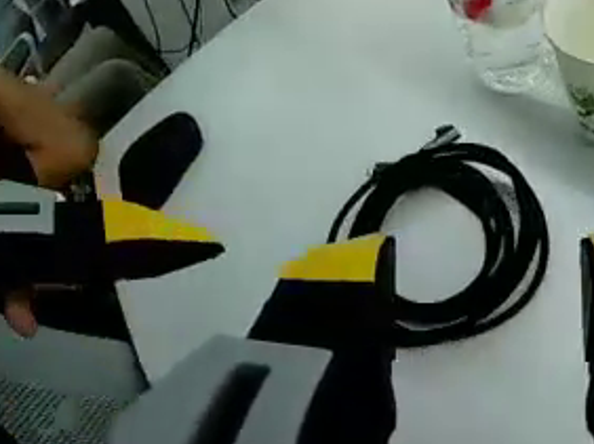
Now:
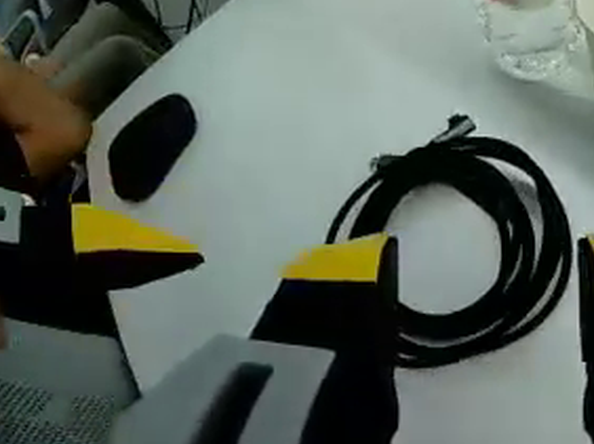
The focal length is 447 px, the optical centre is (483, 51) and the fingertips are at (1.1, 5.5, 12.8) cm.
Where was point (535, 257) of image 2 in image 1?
[514, 249]
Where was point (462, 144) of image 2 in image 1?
[449, 150]
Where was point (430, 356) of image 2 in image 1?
[422, 338]
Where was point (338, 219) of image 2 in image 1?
[337, 222]
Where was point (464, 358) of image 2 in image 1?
[451, 340]
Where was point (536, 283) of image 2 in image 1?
[515, 271]
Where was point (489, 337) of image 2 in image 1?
[474, 320]
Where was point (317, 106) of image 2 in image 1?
[315, 121]
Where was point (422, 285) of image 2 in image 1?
[415, 277]
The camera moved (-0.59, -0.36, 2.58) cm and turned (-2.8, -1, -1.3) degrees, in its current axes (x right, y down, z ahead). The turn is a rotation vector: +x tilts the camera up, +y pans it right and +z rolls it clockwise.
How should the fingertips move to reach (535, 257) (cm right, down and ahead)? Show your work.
Same point in image 1: (514, 249)
Lens distortion: noticeable, but triangulation still works here
Without the rotation = (514, 249) rotated by (2.8, 1, 1.3) degrees = (517, 224)
Shift in y = 224 − 257 = -33 px
Pixels from centre = 224 − 51 = 173 px
Depth = (focal length × move down − pixels from centre × move ahead) / shift = (447 × (-0.36) − 173 × 2.58) / (-33) = (-160.92 − 446.34) / (-33) = -607.26 / (-33) = 18.4 cm
Right of the camera ≈ 2.3 cm
Down from the camera ≈ 9.2 cm
From the fingertips = (right, down, depth) − fingertips = (2.3, 9.2, 18.4) − (1.1, 5.5, 12.8) = (1.2, 3.7, 5.6) cm
Would closing now pinch that exact spot? no
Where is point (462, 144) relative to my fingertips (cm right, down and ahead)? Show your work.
Same point in image 1: (449, 150)
Lens distortion: small
Without the rotation = (449, 150) rotated by (2.8, 1, 1.3) degrees = (455, 127)
Shift in y = 127 − 144 = -17 px
Pixels from centre = 127 − 51 = 76 px
Depth = (focal length × move down − pixels from centre × move ahead) / shift = (447 × (-0.36) − 76 × 2.58) / (-17) = (-160.92 − 196.08) / (-17) = -357 / (-17) = 21.0 cm
Right of the camera = (x − centre x) × depth / focal length = (462 − 483) × 21.0 / 447 = -1.0 cm
Down from the camera = (y − centre y) × depth / focal length = (144 − 51) × 21.0 / 447 = 4.4 cm
From the fingertips = (right, down, depth) − fingertips = (-1.0, 4.4, 21.0) − (1.1, 5.5, 12.8) = (-2.1, -1.1, 8.2) cm
Would closing now pinch that exact spot? no
